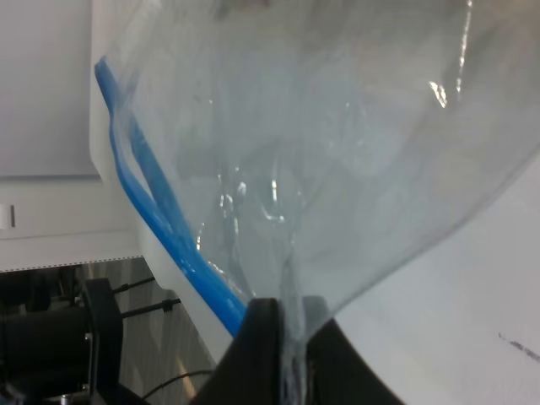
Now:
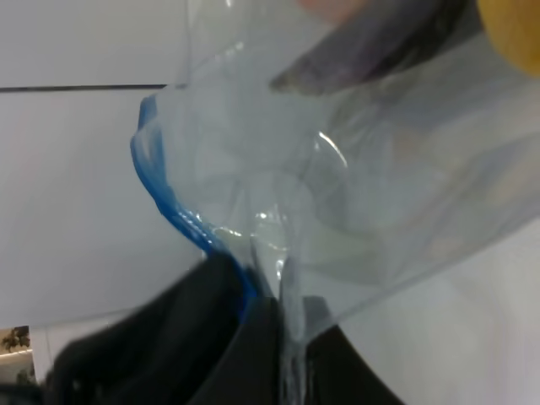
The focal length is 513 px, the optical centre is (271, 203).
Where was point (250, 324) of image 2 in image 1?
on the gripper
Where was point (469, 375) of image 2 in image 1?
[320, 278]
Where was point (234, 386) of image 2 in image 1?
on the gripper
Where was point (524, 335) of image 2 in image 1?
[376, 244]
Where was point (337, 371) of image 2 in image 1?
on the gripper
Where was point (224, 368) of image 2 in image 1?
on the gripper
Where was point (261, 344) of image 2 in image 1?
on the gripper
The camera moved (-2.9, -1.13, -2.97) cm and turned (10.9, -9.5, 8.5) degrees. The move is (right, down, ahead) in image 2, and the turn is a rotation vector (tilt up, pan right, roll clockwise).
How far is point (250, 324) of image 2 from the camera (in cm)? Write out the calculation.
Match in image 1: it moves with the camera, so can't triangulate
Estimated depth ≈ 10.0 cm
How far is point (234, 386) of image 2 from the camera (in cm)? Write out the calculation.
Match in image 1: it moves with the camera, so can't triangulate
Estimated depth ≈ 8.0 cm
